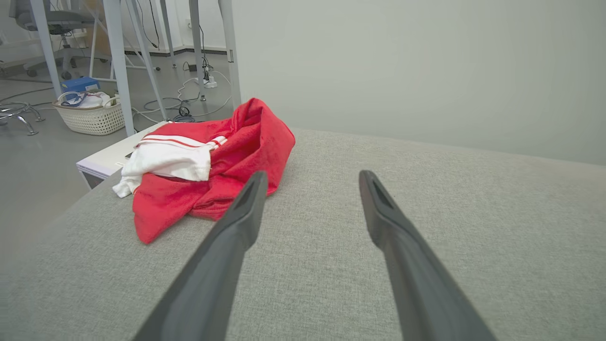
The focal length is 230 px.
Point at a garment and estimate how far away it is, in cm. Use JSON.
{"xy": [212, 165], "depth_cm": 26.4}
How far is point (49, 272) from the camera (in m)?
0.205
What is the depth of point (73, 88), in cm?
114.3
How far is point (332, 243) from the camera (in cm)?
23.5
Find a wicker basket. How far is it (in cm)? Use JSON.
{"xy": [92, 115], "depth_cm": 104.8}
